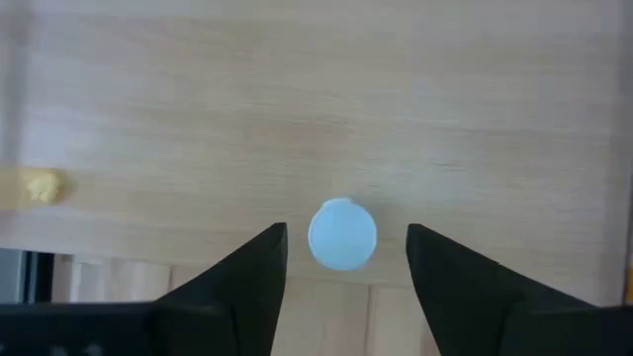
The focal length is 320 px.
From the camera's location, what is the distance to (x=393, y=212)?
0.590ft

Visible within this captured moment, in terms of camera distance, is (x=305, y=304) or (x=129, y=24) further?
(x=305, y=304)

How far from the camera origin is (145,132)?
0.191 meters

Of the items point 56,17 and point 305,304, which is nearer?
point 56,17

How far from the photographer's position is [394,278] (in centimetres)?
18.0

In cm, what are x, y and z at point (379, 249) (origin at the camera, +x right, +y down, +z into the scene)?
(3.4, 3.9, 18.1)

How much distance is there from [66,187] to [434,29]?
0.238 metres

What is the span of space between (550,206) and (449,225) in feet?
0.180

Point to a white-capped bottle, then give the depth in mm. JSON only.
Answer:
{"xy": [343, 234], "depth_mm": 121}

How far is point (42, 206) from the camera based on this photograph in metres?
0.196

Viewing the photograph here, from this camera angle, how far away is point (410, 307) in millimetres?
322

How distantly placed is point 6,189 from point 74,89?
0.076 metres

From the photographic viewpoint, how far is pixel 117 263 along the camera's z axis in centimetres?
34.8

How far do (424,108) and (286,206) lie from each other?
0.314 ft

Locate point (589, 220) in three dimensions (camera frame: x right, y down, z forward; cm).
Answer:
(14.6, 2.1, 17.1)

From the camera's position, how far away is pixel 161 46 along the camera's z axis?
7.50 inches

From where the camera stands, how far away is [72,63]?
0.640 ft

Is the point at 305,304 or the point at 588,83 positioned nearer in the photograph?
the point at 588,83
